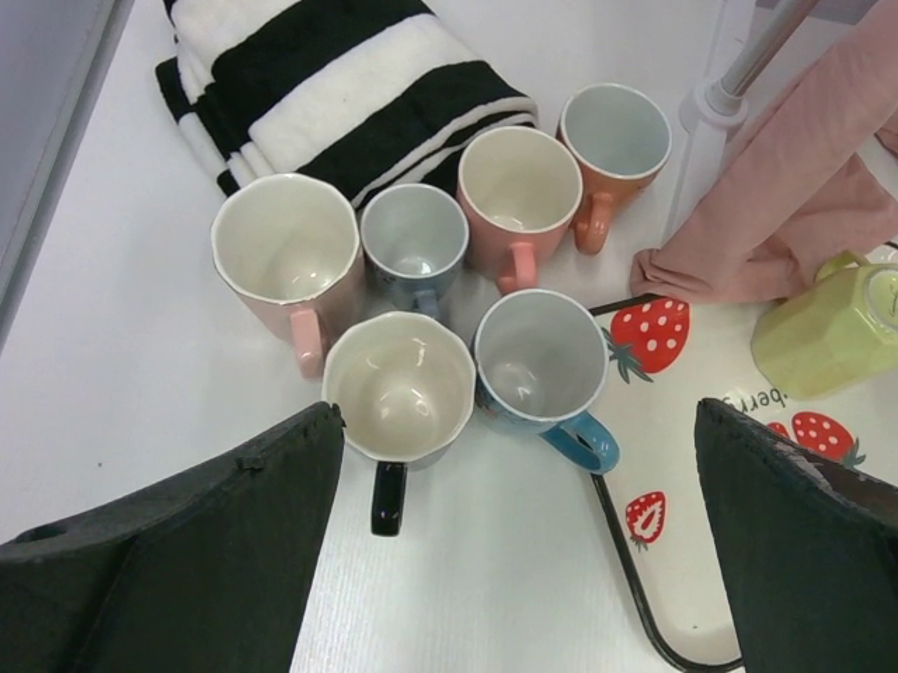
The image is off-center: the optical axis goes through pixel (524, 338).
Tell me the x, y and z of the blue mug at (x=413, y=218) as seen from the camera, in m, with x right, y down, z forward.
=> (-0.075, -0.081, 0.408)
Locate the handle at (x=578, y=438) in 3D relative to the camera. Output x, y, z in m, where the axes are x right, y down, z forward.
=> (0.033, 0.061, 0.371)
